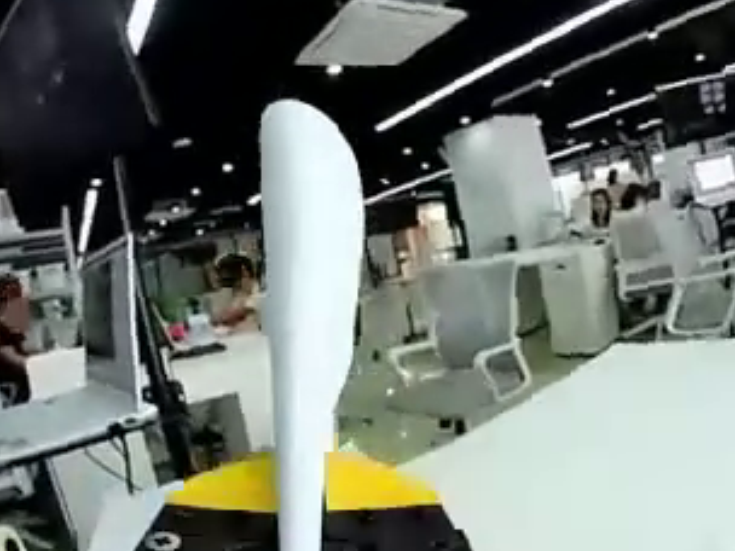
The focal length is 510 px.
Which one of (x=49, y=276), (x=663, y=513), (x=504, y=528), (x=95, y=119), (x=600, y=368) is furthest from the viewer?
(x=49, y=276)

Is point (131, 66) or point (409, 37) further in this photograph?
point (409, 37)

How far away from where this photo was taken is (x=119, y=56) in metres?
0.54

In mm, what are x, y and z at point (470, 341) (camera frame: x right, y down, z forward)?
(496, 322, 2407)

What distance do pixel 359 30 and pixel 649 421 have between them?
121.50 inches

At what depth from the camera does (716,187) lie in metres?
2.36

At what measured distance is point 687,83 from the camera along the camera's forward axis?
7.324 feet

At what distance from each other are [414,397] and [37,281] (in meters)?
3.69

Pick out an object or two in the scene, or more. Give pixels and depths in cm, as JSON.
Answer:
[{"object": "stand", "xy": [64, 76], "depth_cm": 62.0}]

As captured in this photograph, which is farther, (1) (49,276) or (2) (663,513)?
(1) (49,276)

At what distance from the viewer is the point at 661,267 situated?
3.08 metres

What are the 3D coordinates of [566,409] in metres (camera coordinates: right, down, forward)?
(0.319, 0.215, 0.747)

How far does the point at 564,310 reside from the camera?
11.472ft

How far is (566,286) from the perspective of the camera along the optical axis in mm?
3416

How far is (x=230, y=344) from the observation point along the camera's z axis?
2.41 meters

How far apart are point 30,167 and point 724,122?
10.192 feet

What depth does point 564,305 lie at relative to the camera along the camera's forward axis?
3.48 meters

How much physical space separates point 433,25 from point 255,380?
8.571 ft
